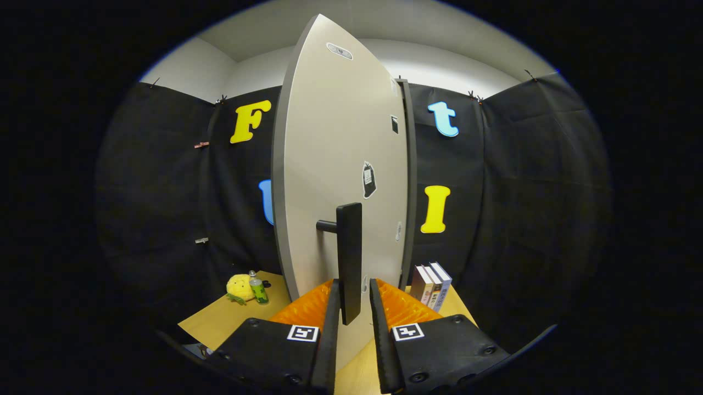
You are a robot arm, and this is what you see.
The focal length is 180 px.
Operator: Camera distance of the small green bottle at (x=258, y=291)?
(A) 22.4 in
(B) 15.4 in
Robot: A
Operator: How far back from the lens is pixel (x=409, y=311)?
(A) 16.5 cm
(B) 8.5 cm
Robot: B
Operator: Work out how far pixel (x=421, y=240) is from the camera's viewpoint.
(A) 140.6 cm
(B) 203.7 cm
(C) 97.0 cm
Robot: C
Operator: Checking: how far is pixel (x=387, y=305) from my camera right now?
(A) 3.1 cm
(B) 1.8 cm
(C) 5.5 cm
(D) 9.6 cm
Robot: D
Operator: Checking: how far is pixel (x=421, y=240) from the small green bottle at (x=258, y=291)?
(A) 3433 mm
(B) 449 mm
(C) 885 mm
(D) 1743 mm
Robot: C
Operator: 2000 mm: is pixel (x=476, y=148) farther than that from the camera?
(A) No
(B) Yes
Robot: A
